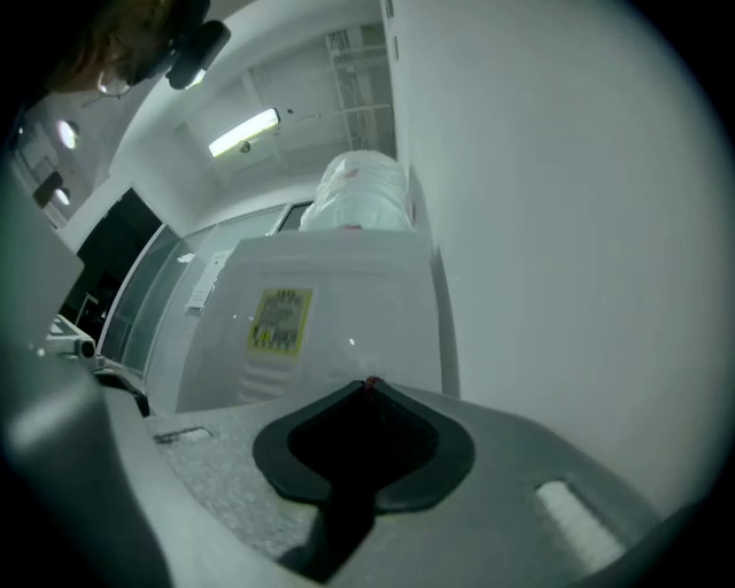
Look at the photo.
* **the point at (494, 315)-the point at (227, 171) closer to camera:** The point at (494, 315).
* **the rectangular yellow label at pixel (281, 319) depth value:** 15.5 cm.
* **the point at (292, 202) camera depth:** 174.7 cm.
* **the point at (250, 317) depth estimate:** 15.8 cm.
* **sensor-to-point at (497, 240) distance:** 6.8 cm.
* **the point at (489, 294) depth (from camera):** 7.7 cm.
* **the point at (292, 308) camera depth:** 16.0 cm.
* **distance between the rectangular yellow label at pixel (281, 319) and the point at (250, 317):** 3.8 cm.
